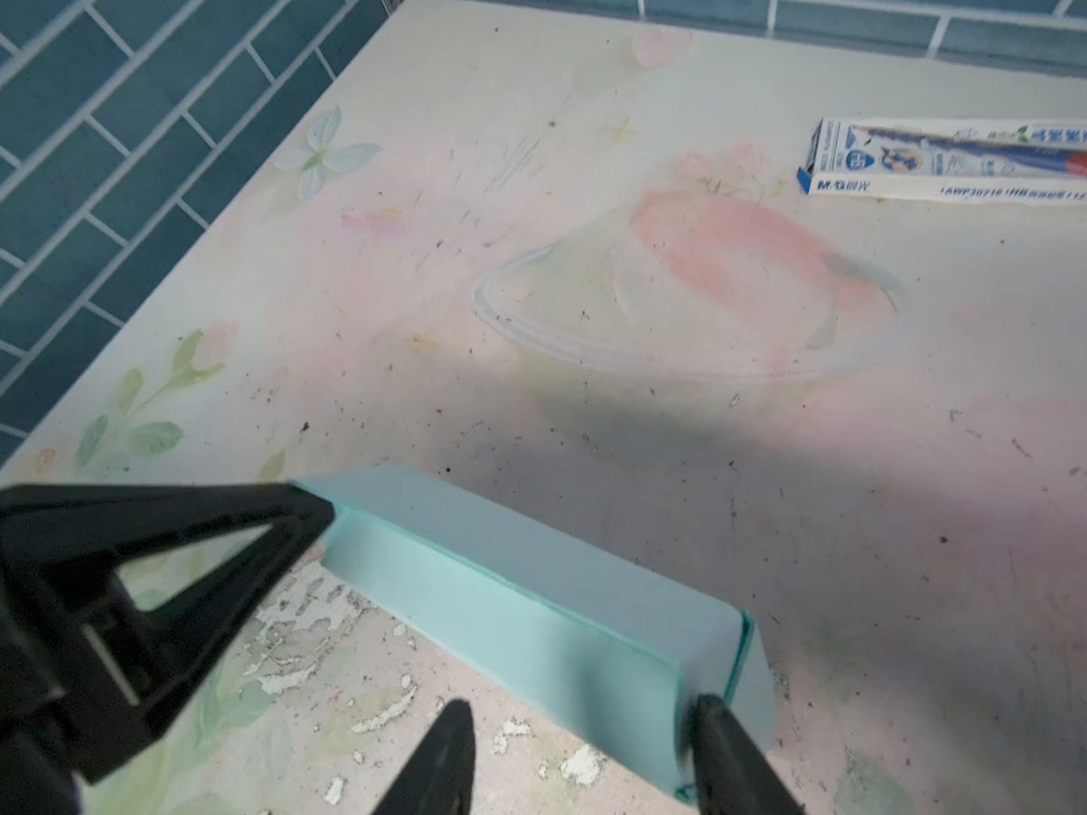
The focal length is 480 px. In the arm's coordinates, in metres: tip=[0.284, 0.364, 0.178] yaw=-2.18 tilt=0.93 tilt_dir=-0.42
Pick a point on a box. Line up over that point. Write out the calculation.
Box: pixel (1033, 161)
Where the gripper would land: (589, 717)
Offset right in the image ≈ 0.239 m
Offset up in the image ≈ 0.263 m
Image right, in the arm's axes = (cos(yaw), sin(yaw)) = (cos(-2.18), sin(-2.18)) = (-0.572, -0.820)
Image up, in the arm's axes = (-sin(yaw), cos(yaw)) = (0.820, -0.572)
Move = offset right * image right + offset up * image up = 0.239 * (-0.572, -0.820) + 0.263 * (0.820, -0.572) = (0.079, -0.346) m
Target = tip + move = (0.284, 0.364) + (0.079, -0.346) = (0.363, 0.018) m
Distance to move = sqrt(0.079^2 + (-0.346)^2) = 0.355 m
Already lined up (within 0.02 m)? 0.355 >= 0.02, so no
